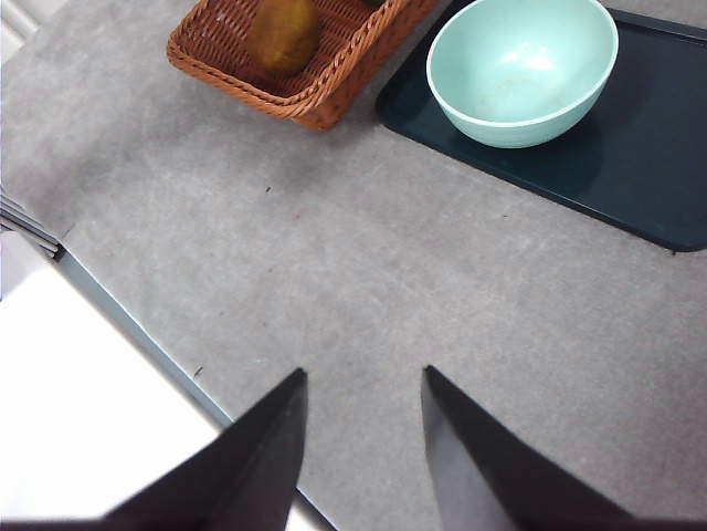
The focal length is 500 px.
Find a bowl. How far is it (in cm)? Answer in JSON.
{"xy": [521, 65], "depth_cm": 38.9}
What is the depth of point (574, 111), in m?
0.308
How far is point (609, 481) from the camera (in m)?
0.266
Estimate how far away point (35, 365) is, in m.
0.426
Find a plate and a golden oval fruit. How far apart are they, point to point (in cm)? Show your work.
Plate: at (641, 166), depth ≈ 33.0 cm
Golden oval fruit: at (285, 34), depth ≈ 43.4 cm
Difference in the image plane ≈ 28.4 cm
Depth difference = 43.4 - 33.0 = 10.4 cm
Straight-line distance = sqrt(difference in the image plane^2 + depth difference^2) = sqrt(28.4^2 + 10.4^2) = 30.2 cm
